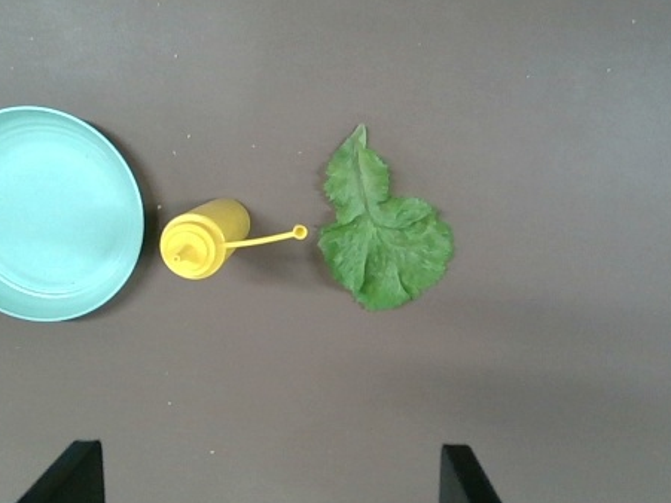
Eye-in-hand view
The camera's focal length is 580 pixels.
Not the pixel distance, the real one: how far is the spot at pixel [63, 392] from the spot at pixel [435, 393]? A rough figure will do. Estimated: 37 cm.
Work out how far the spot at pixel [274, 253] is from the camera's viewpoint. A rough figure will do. Approximately 55 cm.
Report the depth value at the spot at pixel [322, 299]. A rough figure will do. Maybe 56 cm.
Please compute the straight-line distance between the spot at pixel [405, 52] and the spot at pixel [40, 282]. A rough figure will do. Roughly 40 cm in a straight line.
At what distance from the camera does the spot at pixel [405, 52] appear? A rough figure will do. It's 52 cm away.
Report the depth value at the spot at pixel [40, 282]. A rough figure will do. Roughly 54 cm.
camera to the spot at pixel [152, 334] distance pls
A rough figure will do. 56 cm, roughly.
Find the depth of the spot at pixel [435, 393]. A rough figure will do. Close to 58 cm.
